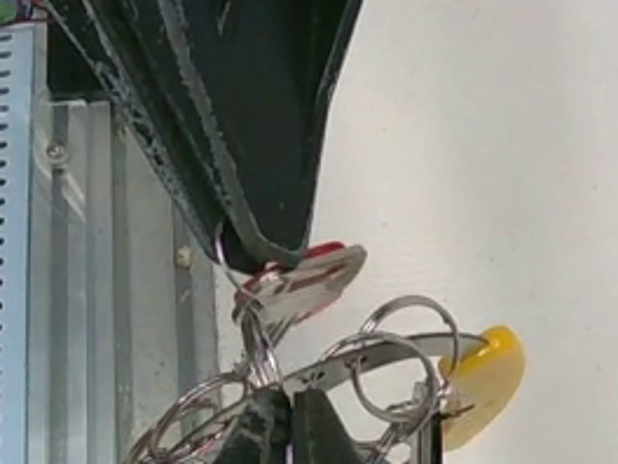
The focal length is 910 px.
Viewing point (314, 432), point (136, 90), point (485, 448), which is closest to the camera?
point (314, 432)

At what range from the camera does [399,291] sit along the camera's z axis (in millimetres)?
421

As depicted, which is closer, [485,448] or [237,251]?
[237,251]

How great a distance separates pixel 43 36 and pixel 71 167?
3.33 inches

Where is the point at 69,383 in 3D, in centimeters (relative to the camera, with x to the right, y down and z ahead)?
(-11.0, 6.9, 41.1)

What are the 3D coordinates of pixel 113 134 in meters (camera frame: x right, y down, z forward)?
(-0.100, -0.049, 0.468)

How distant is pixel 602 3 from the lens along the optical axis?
48.3cm

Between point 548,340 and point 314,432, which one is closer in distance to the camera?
point 314,432

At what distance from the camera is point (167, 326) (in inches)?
16.58

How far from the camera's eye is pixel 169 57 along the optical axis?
0.446 ft

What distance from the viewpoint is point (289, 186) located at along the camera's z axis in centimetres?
14.8

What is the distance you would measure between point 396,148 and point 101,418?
191mm

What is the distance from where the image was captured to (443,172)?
0.446m

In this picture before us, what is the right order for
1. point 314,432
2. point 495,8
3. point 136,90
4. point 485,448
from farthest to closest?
point 495,8, point 485,448, point 136,90, point 314,432

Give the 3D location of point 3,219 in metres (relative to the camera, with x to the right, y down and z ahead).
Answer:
(-0.151, -0.006, 0.450)

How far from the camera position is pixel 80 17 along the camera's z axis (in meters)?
0.141

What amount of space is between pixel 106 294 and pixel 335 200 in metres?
0.118

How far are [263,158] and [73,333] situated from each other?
302 mm

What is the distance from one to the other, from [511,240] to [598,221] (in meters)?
0.042

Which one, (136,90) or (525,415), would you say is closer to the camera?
(136,90)

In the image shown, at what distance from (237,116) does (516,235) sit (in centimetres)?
31.0

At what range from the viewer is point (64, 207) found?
451 mm

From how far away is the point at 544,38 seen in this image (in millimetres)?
476
